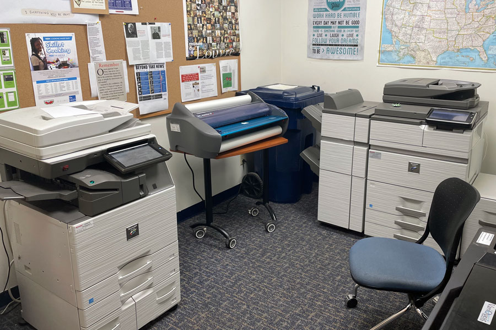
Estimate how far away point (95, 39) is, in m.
2.418
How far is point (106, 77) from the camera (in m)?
2.443
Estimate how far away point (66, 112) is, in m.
1.871
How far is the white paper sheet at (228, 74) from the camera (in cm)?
346.1
